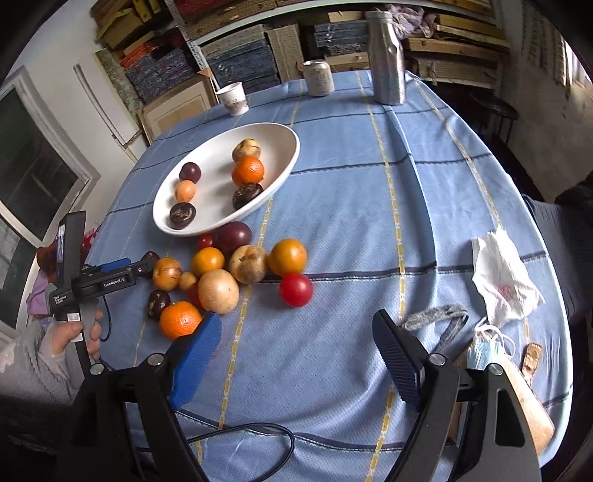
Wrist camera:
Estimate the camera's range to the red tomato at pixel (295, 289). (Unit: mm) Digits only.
198

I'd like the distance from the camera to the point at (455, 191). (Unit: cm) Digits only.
23.0

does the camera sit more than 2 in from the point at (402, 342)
yes

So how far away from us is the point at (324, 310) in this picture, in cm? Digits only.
20.7

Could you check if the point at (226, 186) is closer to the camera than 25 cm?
no

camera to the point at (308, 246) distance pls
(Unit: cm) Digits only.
24.8

